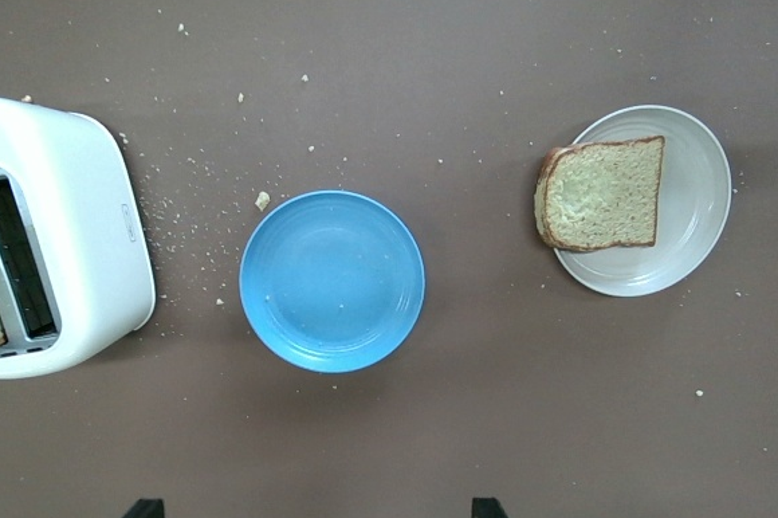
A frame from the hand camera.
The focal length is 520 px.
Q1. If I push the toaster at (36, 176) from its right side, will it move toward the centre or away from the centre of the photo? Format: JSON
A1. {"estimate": "away from the centre"}

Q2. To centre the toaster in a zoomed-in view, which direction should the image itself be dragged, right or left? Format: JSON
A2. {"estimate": "right"}

